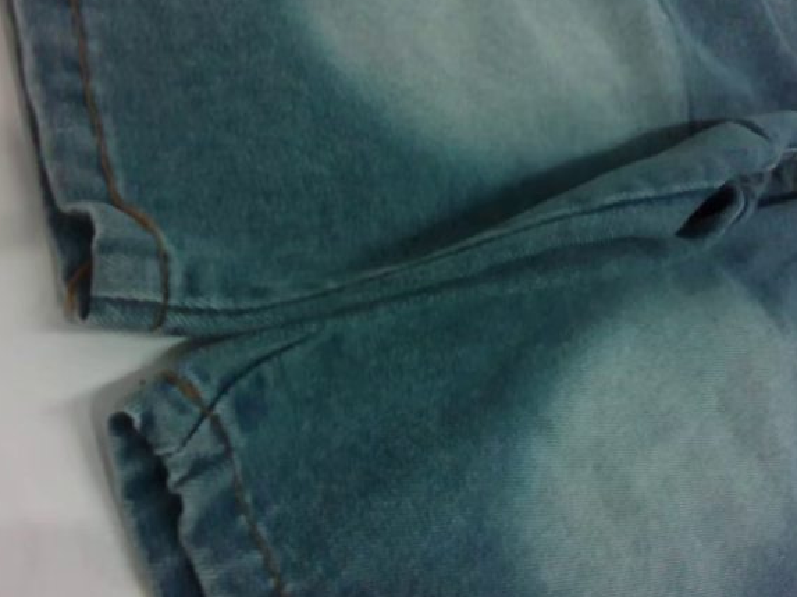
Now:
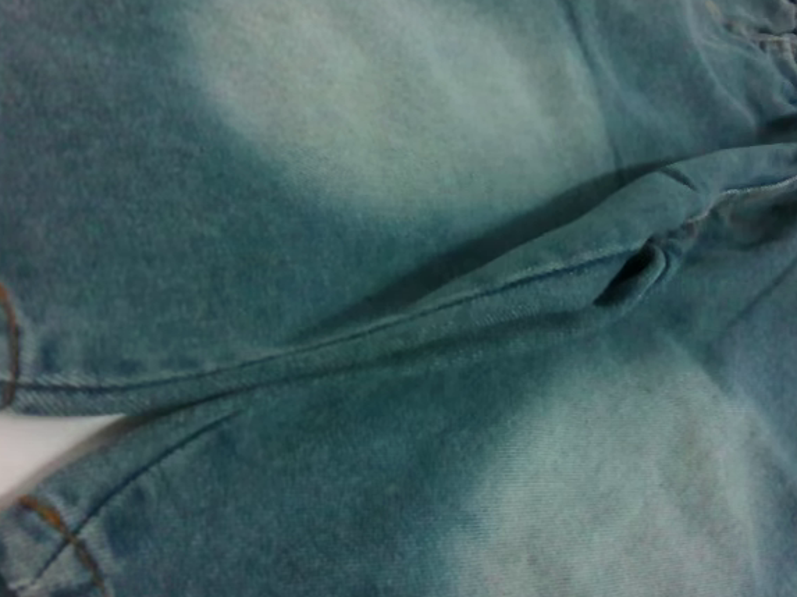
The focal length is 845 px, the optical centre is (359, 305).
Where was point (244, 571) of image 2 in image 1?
[348, 454]
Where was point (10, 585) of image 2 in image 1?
[156, 451]
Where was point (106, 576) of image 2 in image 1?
[234, 450]
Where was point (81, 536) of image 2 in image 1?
[215, 411]
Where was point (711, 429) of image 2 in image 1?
[765, 360]
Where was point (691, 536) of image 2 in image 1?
[742, 457]
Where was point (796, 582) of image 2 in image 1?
out of view
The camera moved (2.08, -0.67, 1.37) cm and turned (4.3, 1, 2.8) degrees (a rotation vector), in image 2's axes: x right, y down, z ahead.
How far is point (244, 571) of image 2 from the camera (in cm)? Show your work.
Match in image 1: (348, 454)
Lens distortion: small
With the camera's turn undone = (348, 454) rotated by (-4.3, -1, -2.8) degrees = (342, 521)
Shift in x = 342 - 244 = 98 px
Pixels from centre = 342 - 359 = -17 px
Depth = (focal length · move right - pixels from centre · move ahead) / shift = (845 · 2.08 - (-17) · 1.37) / 98 = (1757.6 - (-23.29)) / 98 = 1780.89 / 98 = 18.2 cm
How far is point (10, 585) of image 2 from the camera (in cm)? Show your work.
Match in image 1: (156, 451)
Lens distortion: small
With the camera's turn undone = (156, 451) rotated by (-4.3, -1, -2.8) degrees = (146, 528)
Shift in x = 146 - 10 = 136 px
Pixels from centre = 146 - 359 = -213 px
Depth = (focal length · move right - pixels from centre · move ahead) / shift = (845 · 2.08 - (-213) · 1.37) / 136 = (1757.6 - (-291.81)) / 136 = 2049.41 / 136 = 15.1 cm
